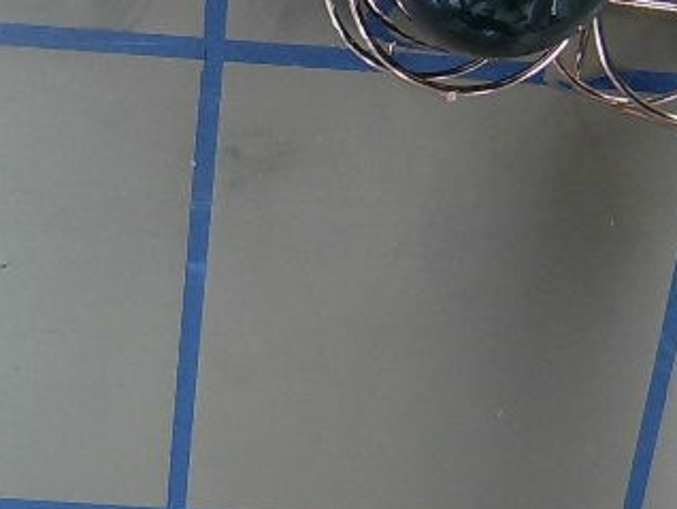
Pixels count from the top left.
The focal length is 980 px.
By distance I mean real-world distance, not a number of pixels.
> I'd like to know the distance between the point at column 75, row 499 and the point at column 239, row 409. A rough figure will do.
Looks like 4 inches.
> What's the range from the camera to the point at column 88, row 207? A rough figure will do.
I'd say 18 inches.
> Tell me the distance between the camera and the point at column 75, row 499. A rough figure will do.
Looks like 19 inches.
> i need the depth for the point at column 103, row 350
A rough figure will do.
Roughly 19 inches.
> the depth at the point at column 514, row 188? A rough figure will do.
I'd estimate 19 inches.
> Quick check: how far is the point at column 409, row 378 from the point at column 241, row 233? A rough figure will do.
Best guess: 4 inches.
